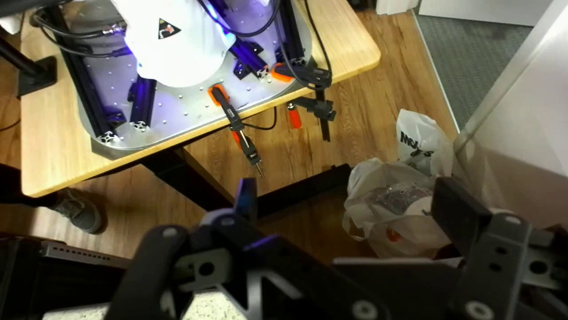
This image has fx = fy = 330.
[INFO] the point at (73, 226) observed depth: 1.5 meters
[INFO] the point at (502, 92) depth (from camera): 0.8 meters
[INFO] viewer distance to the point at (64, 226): 1.5 meters
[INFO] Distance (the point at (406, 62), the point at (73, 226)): 1.7 meters
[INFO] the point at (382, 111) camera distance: 1.5 meters
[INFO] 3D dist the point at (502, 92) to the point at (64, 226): 1.8 meters
